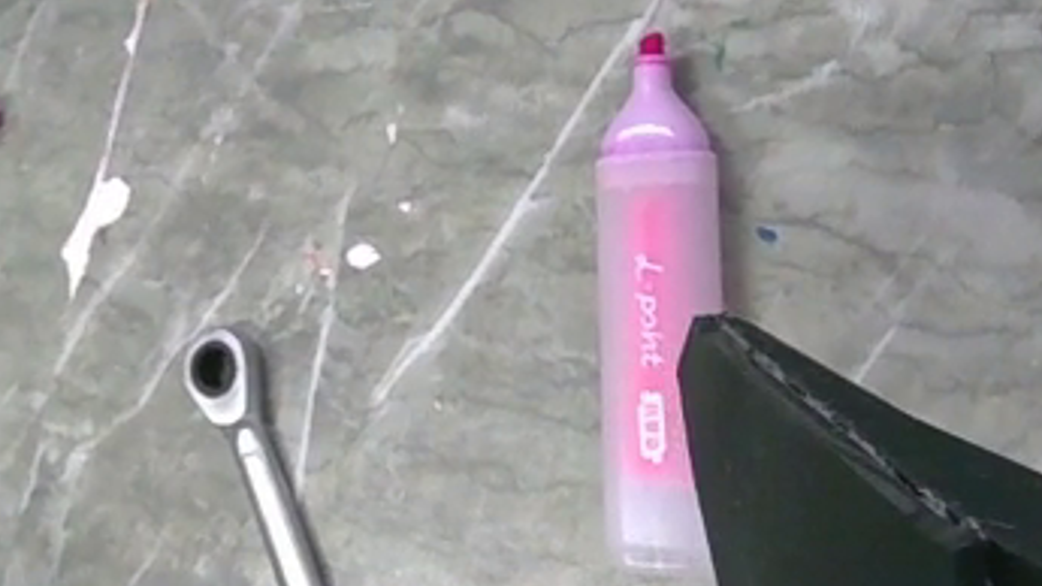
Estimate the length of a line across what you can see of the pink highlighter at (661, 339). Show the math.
Actual size ~ 10.2 cm
Opposite edges: (661, 34), (661, 569)
Size in pixels = 569 - 34 = 535 px
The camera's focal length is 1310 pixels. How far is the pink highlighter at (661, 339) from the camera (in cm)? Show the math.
Distance = focal length * actual size / size in pixels = 1310 * 10.2 / 535 = 25.0 cm
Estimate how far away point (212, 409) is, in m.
0.305
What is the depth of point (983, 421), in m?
0.226
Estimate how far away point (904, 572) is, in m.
0.088
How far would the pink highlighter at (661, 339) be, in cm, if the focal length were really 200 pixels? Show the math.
Distance = focal length * actual size / size in pixels = 200 * 10.2 / 535 = 3.8 cm
